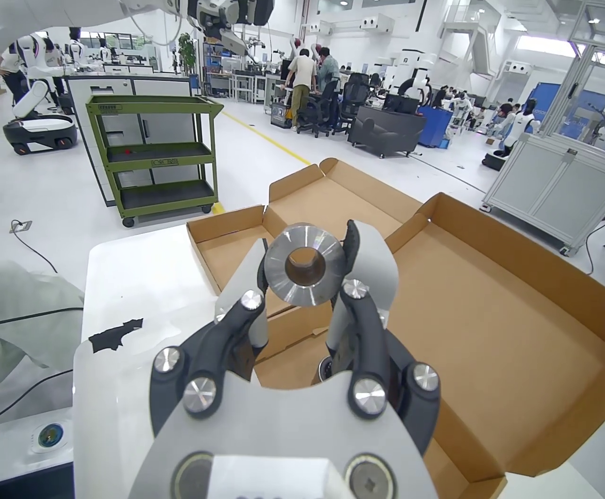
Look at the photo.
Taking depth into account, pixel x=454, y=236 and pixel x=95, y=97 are 1.73 m apart.
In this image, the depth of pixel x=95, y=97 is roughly 1.14 m.
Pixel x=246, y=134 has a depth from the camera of 3.15 m.
